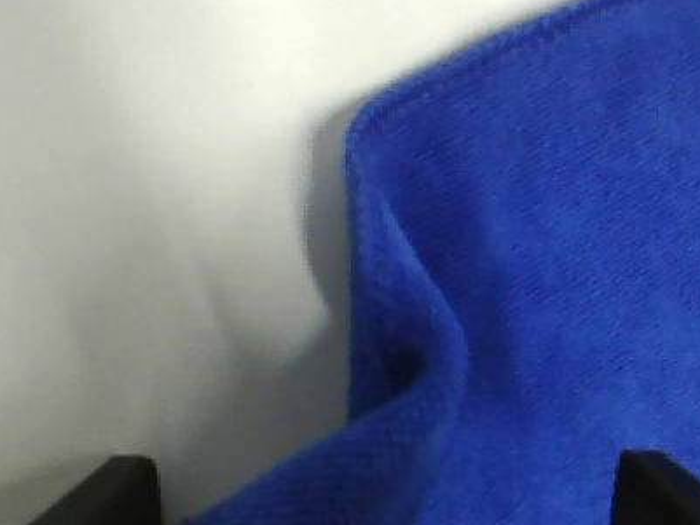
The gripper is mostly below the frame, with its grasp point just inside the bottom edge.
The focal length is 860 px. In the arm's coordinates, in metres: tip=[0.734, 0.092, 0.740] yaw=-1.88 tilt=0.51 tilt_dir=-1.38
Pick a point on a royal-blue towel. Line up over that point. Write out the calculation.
Royal-blue towel: pixel (646, 220)
Spot straight below the gripper: (337, 484)
Error right in the picture ≈ 0.057 m
Error up in the picture ≈ 0.040 m
Picture right, in the arm's axes = (cos(yaw), sin(yaw)) = (cos(-1.88), sin(-1.88)) = (-0.304, -0.953)
Picture up, in the arm's axes = (-sin(yaw), cos(yaw)) = (0.953, -0.304)
Move = error right × picture right + error up × picture up = 0.057 × (-0.304, -0.953) + 0.040 × (0.953, -0.304) = (0.021, -0.066) m
Target = tip + move = (0.734, 0.092) + (0.021, -0.066) = (0.755, 0.026) m
Length of the move = √(0.021² + (-0.066)²) = 0.069 m
Lined up already (within 0.02 m)? 0.069 ≥ 0.02, so no
